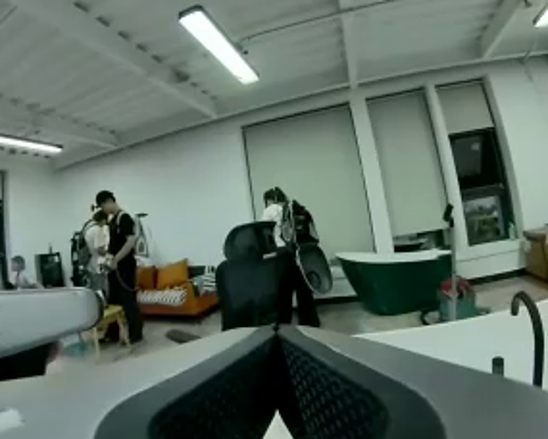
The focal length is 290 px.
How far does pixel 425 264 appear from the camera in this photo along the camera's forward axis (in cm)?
270.4

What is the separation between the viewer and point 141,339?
2.966m

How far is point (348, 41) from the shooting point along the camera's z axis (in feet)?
7.779

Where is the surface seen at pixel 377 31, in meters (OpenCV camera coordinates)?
(1.065, -1.879, 2.461)

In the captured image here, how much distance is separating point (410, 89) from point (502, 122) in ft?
4.092

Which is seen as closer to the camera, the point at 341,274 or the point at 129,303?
the point at 129,303

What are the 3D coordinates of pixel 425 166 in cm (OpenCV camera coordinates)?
(189.7, -62.3, 331.4)

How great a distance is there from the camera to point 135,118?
3.748 m

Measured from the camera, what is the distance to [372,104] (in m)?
3.467

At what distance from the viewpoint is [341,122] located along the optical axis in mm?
3593

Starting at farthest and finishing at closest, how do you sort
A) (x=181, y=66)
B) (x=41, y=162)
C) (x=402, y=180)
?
(x=41, y=162), (x=402, y=180), (x=181, y=66)

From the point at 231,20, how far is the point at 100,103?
6.724 feet

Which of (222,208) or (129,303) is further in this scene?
(222,208)

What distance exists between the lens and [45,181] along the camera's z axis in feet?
14.668

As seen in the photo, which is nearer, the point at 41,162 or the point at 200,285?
the point at 200,285

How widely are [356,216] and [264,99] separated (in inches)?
75.52

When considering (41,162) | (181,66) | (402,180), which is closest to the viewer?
(181,66)

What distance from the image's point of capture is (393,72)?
3079 millimetres

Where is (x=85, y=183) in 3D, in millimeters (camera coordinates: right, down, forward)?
(-3285, -543, 4524)

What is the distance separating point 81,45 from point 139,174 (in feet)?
7.913

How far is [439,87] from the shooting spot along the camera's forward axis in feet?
10.618

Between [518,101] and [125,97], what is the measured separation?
4914 millimetres

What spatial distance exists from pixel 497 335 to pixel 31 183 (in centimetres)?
616.2
